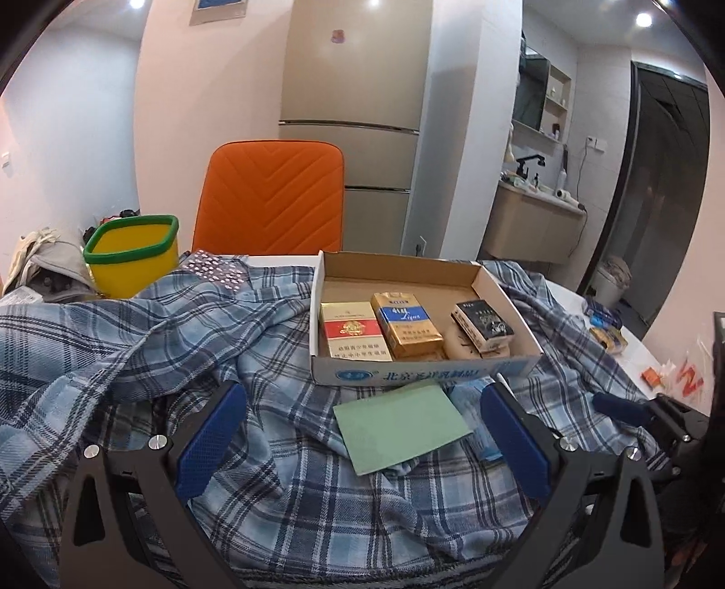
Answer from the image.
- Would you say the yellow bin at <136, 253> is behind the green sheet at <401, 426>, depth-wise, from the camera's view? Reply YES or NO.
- YES
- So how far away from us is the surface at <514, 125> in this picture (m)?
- 1.330 m
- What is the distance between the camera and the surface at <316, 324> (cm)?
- 26.2 cm
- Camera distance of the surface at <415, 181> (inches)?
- 59.5 in
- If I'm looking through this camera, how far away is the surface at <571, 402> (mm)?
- 232 mm
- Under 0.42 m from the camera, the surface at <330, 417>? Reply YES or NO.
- YES
